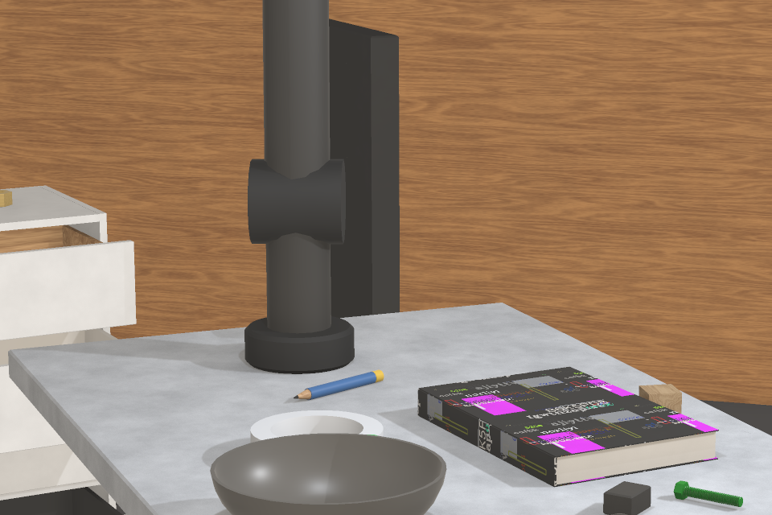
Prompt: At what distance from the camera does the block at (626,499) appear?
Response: around 1.6 m

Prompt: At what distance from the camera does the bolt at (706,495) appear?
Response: around 1.6 m

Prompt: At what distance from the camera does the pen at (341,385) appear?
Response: around 1.9 m

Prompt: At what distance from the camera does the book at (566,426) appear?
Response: around 1.7 m

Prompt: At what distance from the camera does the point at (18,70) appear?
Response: around 5.1 m

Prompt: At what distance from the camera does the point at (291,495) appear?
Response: around 1.6 m

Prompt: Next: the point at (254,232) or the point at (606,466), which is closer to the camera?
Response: the point at (606,466)

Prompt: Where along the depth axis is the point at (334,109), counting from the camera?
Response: around 4.6 m

